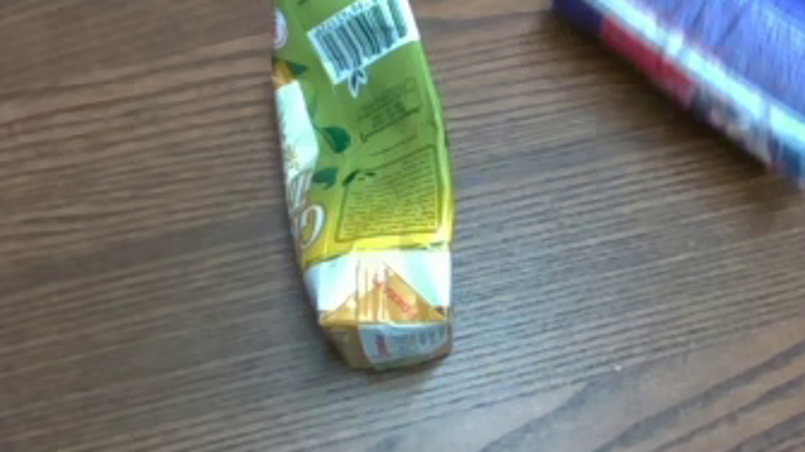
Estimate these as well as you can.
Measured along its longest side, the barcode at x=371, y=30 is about 32 mm.
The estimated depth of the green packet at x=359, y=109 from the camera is 239 mm.
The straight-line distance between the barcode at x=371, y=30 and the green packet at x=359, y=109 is 25 mm.
